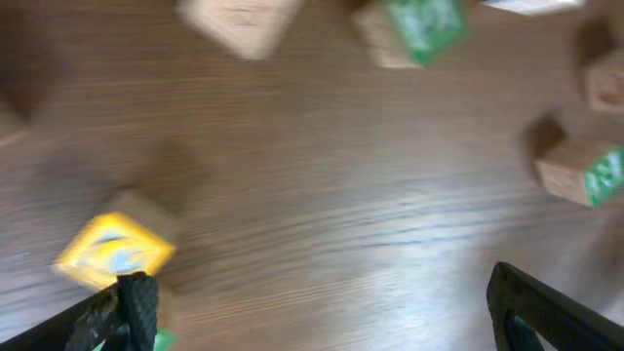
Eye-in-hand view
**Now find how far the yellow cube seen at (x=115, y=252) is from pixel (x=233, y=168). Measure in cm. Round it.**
Estimated: 6cm.

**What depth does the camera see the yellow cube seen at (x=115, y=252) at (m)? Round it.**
I'd say 0.13m.

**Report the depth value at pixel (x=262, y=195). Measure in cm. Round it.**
The camera is 17cm from pixel (x=262, y=195).

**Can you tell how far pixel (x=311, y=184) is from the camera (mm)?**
The camera is 178mm from pixel (x=311, y=184).

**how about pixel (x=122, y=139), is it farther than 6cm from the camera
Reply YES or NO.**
YES

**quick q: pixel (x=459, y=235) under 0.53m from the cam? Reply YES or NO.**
YES

